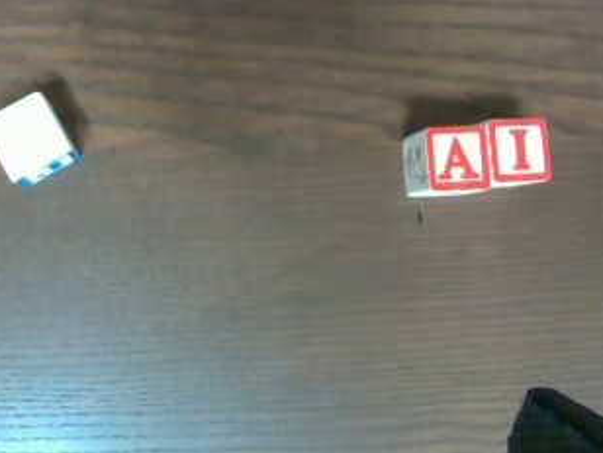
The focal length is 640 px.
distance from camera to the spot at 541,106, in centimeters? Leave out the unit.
35
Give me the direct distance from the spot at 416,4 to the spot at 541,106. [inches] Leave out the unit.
3
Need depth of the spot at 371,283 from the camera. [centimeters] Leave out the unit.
33
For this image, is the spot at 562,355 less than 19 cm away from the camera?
nope
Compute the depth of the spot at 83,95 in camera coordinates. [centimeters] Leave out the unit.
30
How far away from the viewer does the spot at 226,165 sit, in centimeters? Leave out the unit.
31
